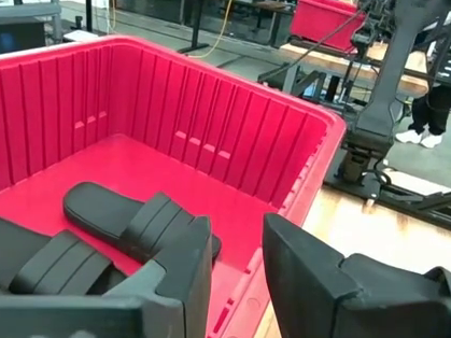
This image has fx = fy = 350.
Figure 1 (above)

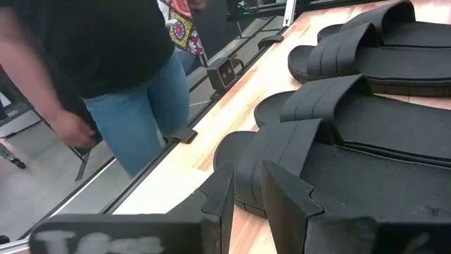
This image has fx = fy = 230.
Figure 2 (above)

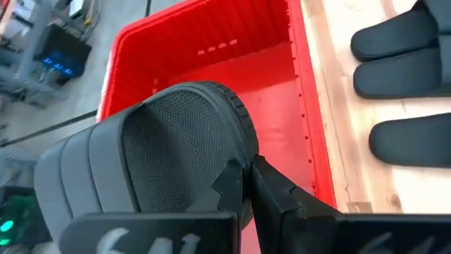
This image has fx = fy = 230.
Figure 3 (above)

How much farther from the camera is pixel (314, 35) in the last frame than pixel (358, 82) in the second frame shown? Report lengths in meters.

0.30 metres

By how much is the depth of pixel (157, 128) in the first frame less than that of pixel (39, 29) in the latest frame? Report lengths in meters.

2.12 metres

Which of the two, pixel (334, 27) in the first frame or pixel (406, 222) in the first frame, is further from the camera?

pixel (334, 27) in the first frame

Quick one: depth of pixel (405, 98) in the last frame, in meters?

approx. 0.43 metres

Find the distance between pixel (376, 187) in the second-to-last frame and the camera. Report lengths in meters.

approx. 0.19 metres

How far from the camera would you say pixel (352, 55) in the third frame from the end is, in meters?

approx. 1.97 metres

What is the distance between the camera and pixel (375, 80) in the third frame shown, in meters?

approx. 0.44 metres

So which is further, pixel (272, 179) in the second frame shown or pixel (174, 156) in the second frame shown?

pixel (174, 156) in the second frame shown

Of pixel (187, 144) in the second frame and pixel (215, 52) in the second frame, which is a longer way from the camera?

pixel (215, 52) in the second frame

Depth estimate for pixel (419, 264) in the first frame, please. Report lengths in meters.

approx. 0.61 metres

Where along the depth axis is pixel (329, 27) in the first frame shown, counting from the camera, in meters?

approx. 2.18 metres

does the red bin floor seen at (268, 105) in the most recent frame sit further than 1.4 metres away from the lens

nope

